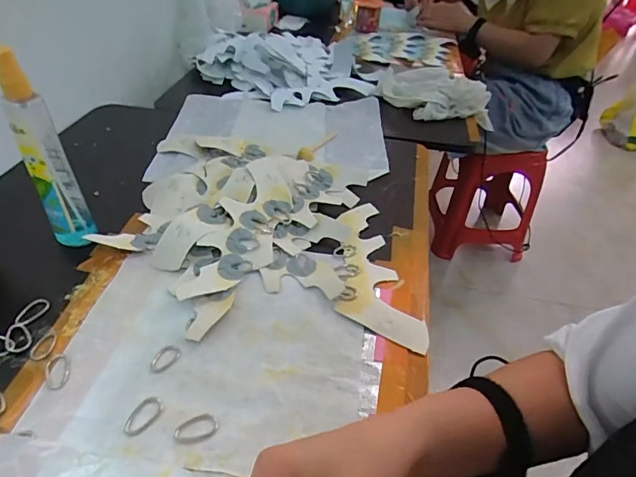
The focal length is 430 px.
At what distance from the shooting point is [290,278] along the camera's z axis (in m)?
0.48

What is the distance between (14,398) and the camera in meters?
0.36

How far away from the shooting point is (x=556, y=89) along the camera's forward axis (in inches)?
51.07

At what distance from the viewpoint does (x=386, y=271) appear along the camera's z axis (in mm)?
495

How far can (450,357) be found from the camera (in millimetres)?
1310

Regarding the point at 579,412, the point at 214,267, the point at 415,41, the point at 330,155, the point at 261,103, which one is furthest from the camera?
the point at 415,41

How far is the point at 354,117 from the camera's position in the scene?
30.39 inches

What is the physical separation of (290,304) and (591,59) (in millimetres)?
1444

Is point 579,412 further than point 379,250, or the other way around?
point 379,250

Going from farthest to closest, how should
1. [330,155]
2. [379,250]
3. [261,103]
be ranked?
[261,103]
[330,155]
[379,250]

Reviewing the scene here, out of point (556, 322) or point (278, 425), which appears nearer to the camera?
point (278, 425)

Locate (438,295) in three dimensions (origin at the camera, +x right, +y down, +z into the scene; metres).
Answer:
(0.424, 0.200, 1.521)

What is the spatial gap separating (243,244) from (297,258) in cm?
6.3

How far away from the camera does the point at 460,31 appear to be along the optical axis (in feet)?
4.54

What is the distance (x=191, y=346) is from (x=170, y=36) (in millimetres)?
861

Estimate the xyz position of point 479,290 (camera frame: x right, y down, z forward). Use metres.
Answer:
(0.588, 0.189, 1.576)

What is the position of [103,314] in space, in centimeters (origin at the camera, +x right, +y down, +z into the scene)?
(-21.3, 7.5, 43.0)

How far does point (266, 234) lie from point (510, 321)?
3.981ft

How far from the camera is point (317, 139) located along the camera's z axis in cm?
72.9

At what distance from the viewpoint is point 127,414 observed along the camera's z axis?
35.7cm

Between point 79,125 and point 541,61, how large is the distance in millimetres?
1273

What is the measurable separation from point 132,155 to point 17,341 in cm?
35.7

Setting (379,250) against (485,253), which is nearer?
(379,250)
